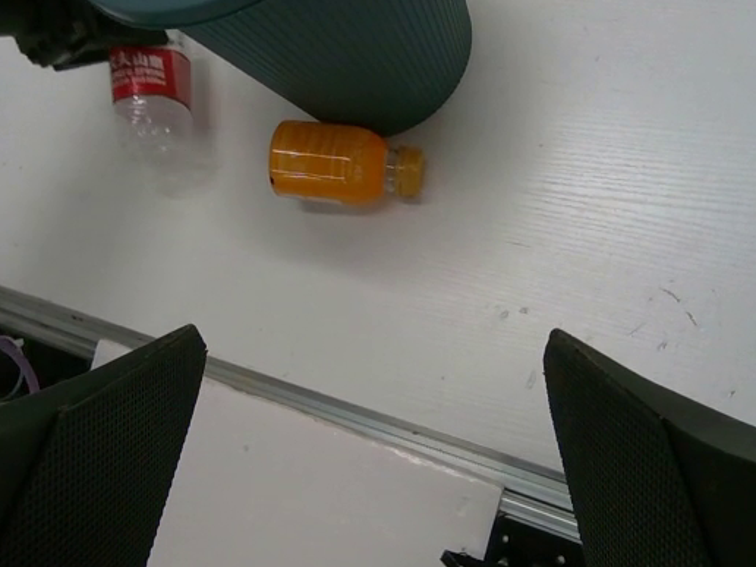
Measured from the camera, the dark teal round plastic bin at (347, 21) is 31.6 cm away.
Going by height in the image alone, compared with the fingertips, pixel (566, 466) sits lower.
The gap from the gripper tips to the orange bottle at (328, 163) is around 30.8 cm.
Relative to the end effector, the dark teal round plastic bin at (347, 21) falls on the left.
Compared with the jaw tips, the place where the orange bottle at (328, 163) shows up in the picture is higher.
